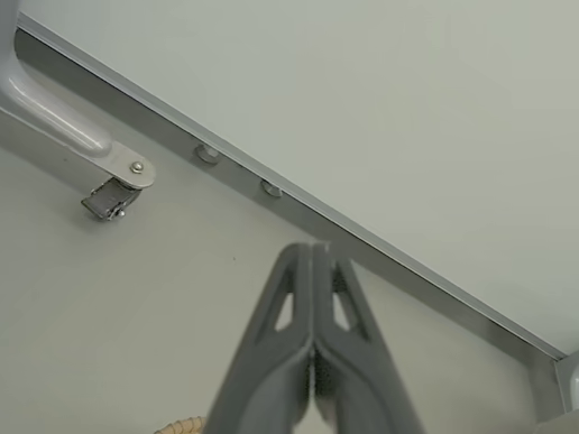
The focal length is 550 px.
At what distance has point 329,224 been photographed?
33.05 inches

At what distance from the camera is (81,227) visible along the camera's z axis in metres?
0.604

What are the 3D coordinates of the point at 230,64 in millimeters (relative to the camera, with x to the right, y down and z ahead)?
(-66, -174, 627)

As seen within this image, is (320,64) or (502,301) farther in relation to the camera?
(502,301)

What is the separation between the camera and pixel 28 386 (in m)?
0.479

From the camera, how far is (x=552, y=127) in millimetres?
613

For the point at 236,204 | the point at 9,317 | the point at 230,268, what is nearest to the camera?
the point at 9,317

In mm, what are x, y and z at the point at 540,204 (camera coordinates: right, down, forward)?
(317, -16, 683)

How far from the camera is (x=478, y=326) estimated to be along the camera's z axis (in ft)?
2.981

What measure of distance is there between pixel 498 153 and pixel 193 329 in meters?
0.409

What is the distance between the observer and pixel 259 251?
732mm

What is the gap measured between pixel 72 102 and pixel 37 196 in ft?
0.528

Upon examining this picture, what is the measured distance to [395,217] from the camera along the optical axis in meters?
0.734

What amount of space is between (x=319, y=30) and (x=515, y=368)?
2.129 feet

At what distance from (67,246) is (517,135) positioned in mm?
515

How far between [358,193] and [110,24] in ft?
1.181

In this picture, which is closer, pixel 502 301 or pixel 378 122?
pixel 378 122

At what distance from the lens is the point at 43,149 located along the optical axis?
0.634 meters

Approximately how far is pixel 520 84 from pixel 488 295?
34.1cm

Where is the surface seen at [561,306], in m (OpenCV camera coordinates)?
(0.402, 0.132, 0.794)

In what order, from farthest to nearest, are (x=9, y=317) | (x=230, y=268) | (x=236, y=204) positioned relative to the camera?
1. (x=236, y=204)
2. (x=230, y=268)
3. (x=9, y=317)

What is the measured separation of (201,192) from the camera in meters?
0.739
